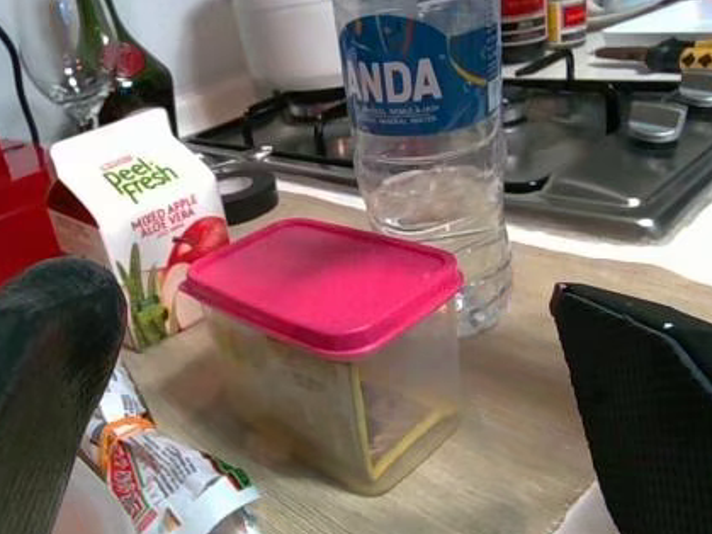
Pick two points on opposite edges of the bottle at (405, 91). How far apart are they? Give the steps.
Real span ≈ 5.8 cm
Endpoints: (346, 93), (499, 88)
Span in pixels = √((499 - 346)² + (93 - 88)²) = 153 px
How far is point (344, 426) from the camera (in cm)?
22.3
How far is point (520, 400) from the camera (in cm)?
27.3
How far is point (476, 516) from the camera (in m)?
0.23
